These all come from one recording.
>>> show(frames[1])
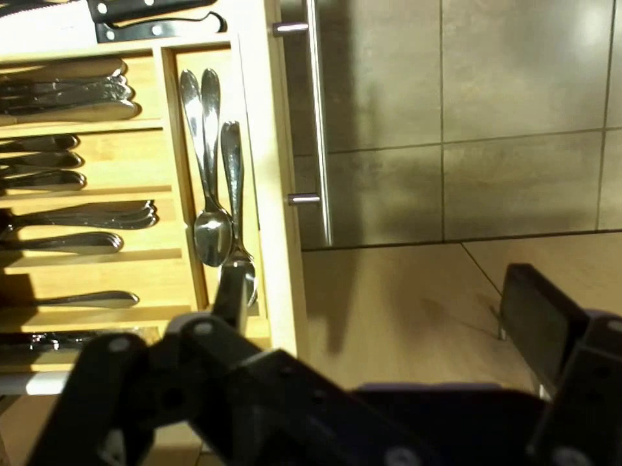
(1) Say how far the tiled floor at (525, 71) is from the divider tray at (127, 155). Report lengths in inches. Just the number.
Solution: 36.5
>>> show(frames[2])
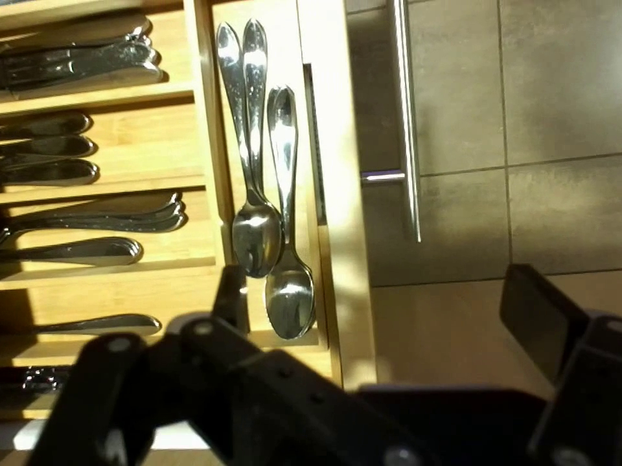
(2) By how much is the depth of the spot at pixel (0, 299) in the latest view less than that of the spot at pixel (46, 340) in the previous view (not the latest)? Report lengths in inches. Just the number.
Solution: 3.3
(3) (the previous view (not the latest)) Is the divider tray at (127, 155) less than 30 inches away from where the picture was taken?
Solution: yes
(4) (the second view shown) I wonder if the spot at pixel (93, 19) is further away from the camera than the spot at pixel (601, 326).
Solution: yes
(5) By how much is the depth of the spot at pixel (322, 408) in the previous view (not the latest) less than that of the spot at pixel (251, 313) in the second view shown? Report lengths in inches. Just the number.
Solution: 10.2
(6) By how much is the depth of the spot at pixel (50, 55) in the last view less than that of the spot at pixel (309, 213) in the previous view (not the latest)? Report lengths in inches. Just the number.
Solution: 32.7
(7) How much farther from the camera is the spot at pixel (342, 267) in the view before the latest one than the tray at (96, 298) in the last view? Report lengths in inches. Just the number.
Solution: 24.1
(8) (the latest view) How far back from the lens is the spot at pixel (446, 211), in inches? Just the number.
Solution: 39.9
